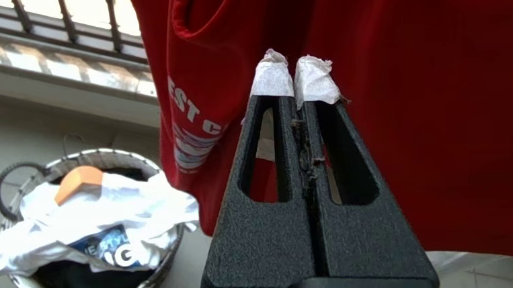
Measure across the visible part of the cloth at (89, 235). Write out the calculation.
Real size ≈ 17.0 cm
Opposite edges: (87, 189), (91, 268)
Apparent size = sqrt((91 - 87)^2 + (268 - 189)^2) = 79 px
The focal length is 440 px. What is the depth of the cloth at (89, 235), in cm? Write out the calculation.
Depth = focal length * real size / apparent size = 440 * 17.0 / 79 = 94.7 cm
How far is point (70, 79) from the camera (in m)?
1.173
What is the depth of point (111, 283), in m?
0.874
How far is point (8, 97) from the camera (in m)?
1.398
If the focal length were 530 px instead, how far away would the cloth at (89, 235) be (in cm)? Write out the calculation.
Depth = focal length * real size / apparent size = 530 * 17.0 / 79 = 114.1 cm
